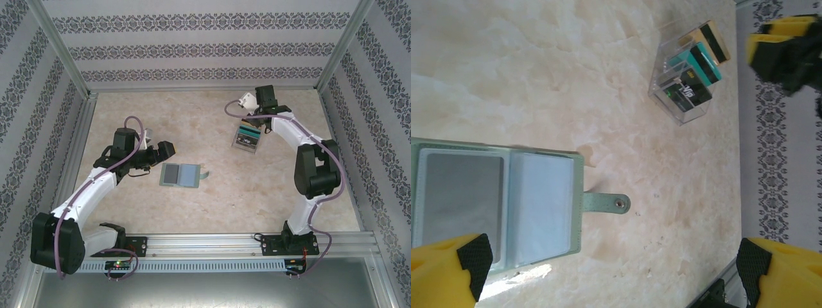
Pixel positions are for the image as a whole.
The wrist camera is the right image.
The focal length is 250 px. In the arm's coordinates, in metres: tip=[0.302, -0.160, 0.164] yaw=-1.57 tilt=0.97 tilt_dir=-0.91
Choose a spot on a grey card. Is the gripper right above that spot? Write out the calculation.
Grey card: at (462, 195)
Where the gripper would land: (469, 211)
Error right in the image ≈ -0.005 m
Error up in the image ≈ 0.012 m
Image right, in the arm's axes = (cos(yaw), sin(yaw)) = (cos(-1.57), sin(-1.57)) = (0.001, -1.000)
Image up, in the arm's axes = (-sin(yaw), cos(yaw)) = (1.000, 0.001)
Move = error right × image right + error up × image up = -0.005 × (0.001, -1.000) + 0.012 × (1.000, 0.001) = (0.012, 0.005) m
Target = tip + move = (0.302, -0.160) + (0.012, 0.005) = (0.314, -0.155) m
Length of the move = √(0.012² + 0.005²) = 0.013 m
Lined up (within 0.02 m)? 0.013 < 0.02, so yes
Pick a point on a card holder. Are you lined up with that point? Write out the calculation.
Card holder: at (576, 193)
Where the gripper would land: (469, 211)
Error right in the image ≈ 0.105 m
Error up in the image ≈ 0.009 m
Image right, in the arm's axes = (cos(yaw), sin(yaw)) = (cos(-1.57), sin(-1.57)) = (0.001, -1.000)
Image up, in the arm's axes = (-sin(yaw), cos(yaw)) = (1.000, 0.001)
Move = error right × image right + error up × image up = 0.105 × (0.001, -1.000) + 0.009 × (1.000, 0.001) = (0.009, -0.105) m
Target = tip + move = (0.302, -0.160) + (0.009, -0.105) = (0.311, -0.265) m
Length of the move = √(0.009² + (-0.105)²) = 0.105 m
Lined up (within 0.02 m)? 0.105 ≥ 0.02, so no
